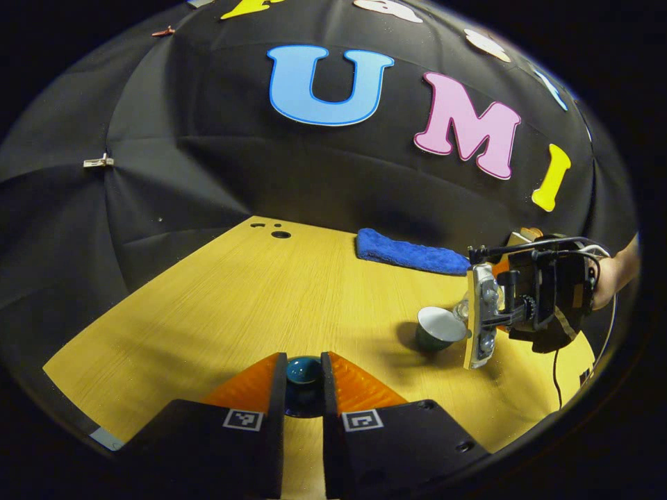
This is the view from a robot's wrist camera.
**Is the distance from the camera to the teacup lid at column 304, row 370 smaller than the distance from the camera to the bright blue cloth at column 406, row 254? Answer yes or no.**
yes

**which one closer to camera, pixel column 164, row 364 or pixel column 287, row 190? Tell me briefly.**
Going with pixel column 164, row 364.

**Can you tell me whether pixel column 256, row 344 or pixel column 390, row 309 is closer to the camera? Answer in a sentence.**
Pixel column 256, row 344 is closest.

**what depth is pixel column 160, row 276 at
Tell me briefly.**
Approximately 31.3 centimeters.

**How far back from the lens is pixel column 340, row 155? Tell me briefly.**
Around 57.3 centimeters.

